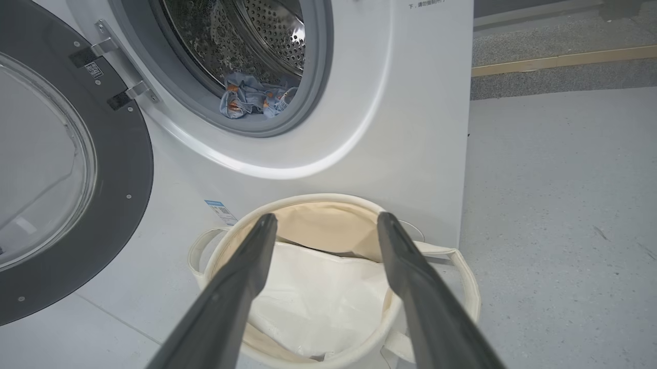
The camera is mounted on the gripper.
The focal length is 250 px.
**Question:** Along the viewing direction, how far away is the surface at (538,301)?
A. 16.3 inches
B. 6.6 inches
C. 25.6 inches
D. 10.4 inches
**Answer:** A. 16.3 inches

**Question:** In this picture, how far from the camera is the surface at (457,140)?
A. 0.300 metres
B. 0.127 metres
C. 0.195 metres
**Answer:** A. 0.300 metres

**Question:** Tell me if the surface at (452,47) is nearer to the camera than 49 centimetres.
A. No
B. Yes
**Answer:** B. Yes

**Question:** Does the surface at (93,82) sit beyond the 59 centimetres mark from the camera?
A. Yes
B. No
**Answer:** B. No

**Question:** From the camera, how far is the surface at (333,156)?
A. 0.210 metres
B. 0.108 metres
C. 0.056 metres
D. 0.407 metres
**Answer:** D. 0.407 metres

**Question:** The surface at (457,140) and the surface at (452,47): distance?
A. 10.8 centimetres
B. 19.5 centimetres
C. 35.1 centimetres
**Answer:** A. 10.8 centimetres

